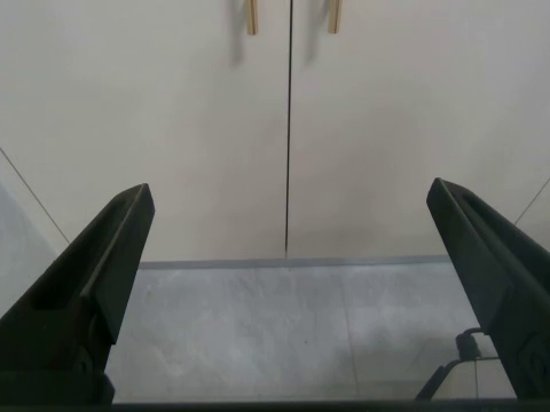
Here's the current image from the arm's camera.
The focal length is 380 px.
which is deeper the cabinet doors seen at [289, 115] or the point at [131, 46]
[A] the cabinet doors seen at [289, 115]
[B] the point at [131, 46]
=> [A]
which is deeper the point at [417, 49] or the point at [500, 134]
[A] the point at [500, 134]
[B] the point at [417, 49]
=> [A]
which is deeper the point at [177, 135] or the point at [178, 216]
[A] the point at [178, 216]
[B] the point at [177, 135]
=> [A]
